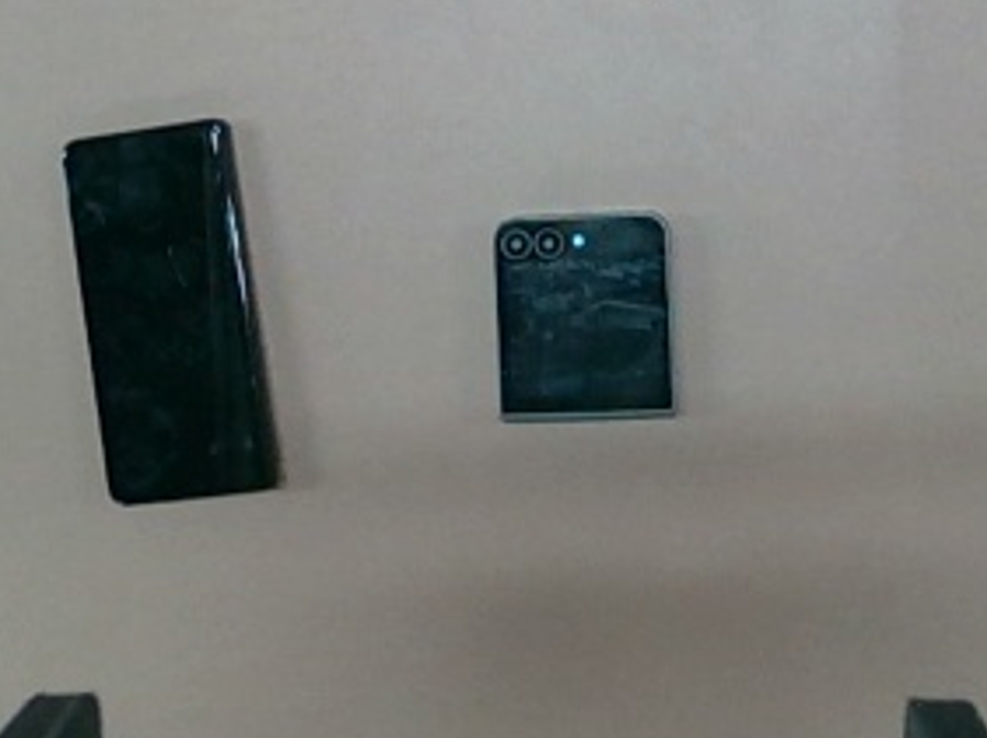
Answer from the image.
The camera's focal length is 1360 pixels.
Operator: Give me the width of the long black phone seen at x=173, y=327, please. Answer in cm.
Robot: 7.5
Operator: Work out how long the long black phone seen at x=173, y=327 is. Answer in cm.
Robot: 15.6
